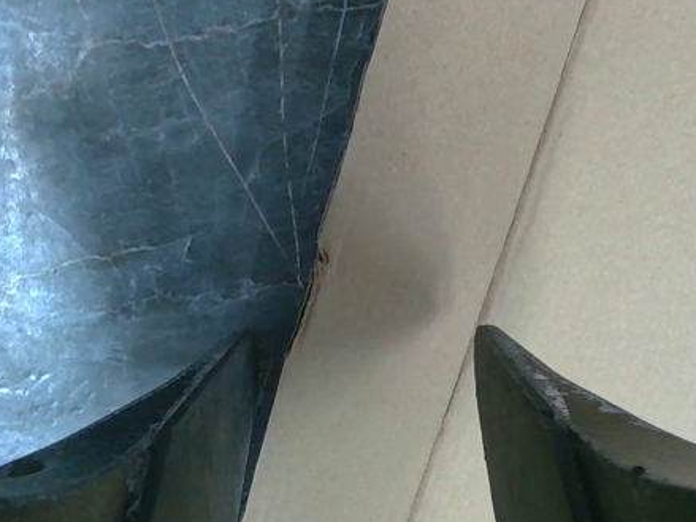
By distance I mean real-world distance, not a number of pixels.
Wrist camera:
Prompt: What distance is there between the spot at (319,2) and the spot at (338,335)?
Response: Approx. 8 centimeters.

Prompt: The spot at (600,297) further away than the spot at (118,89)? (Y/N)
Response: Y.

Prompt: Is the spot at (428,140) less than 30 centimeters from the camera? (Y/N)
Response: Y.

Prompt: i need the depth for the spot at (338,335)
Response: Approx. 16 centimeters.

Prompt: For this image, determine the depth of the spot at (384,310).
Response: Approx. 16 centimeters.

Prompt: How far does the camera sit from the spot at (319,2)?
Response: Approx. 13 centimeters.

Prompt: How much is the distance from the spot at (384,310) to the spot at (137,108)?
Response: Approx. 8 centimeters.

Prompt: Find the depth of the spot at (137,108).
Response: Approx. 13 centimeters.

